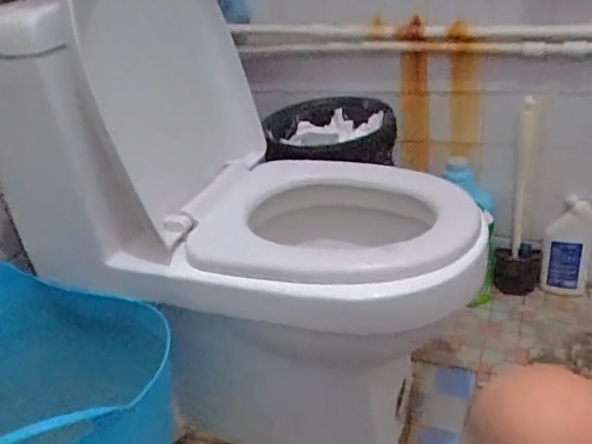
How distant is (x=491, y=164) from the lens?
3.710 feet

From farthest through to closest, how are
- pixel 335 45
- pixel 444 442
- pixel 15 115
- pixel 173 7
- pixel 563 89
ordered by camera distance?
1. pixel 335 45
2. pixel 563 89
3. pixel 444 442
4. pixel 173 7
5. pixel 15 115

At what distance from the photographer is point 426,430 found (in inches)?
36.78

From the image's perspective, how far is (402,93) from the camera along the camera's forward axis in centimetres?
119.2

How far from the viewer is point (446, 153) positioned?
116.3 centimetres

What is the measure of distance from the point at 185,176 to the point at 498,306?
721mm

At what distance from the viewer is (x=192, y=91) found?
3.050 feet

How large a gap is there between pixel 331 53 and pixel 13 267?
0.760 meters

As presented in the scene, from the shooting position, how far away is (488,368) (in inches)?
41.47

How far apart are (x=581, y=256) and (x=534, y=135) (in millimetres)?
300

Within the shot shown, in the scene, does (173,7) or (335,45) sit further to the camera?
(335,45)

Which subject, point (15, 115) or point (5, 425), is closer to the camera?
point (15, 115)

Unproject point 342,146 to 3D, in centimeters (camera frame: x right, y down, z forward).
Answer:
(8.8, -14.2, 104.8)

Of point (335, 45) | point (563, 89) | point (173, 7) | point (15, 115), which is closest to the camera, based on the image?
point (15, 115)

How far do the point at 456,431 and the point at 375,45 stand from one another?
74.8cm

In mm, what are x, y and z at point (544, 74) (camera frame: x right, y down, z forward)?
(471, -280, 1049)

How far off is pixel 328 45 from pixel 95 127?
0.648 m

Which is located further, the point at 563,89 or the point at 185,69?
the point at 563,89

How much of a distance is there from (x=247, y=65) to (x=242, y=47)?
52 millimetres

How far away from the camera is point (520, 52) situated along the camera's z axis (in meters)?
1.026

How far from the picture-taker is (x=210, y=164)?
101.8 cm

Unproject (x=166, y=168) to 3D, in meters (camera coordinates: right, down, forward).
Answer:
(-0.236, -0.097, 1.011)

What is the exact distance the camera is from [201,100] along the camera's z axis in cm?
93.9
